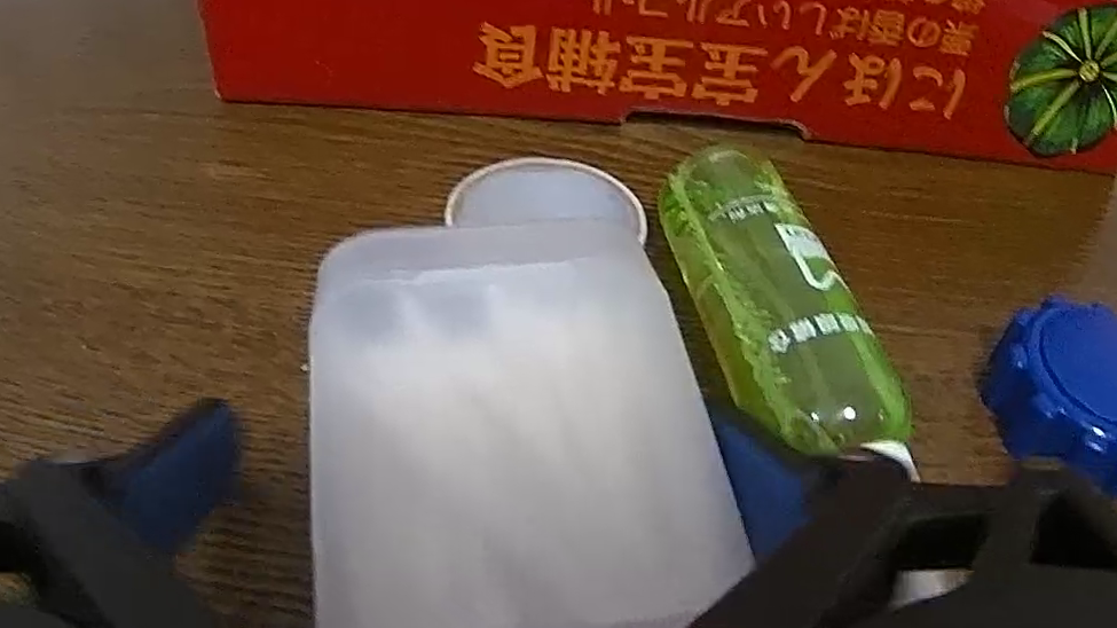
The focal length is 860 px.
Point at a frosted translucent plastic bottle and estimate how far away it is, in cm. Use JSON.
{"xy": [506, 429], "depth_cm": 11.9}
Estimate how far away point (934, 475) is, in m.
0.157
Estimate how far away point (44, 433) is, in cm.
16.7
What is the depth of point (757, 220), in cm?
17.7
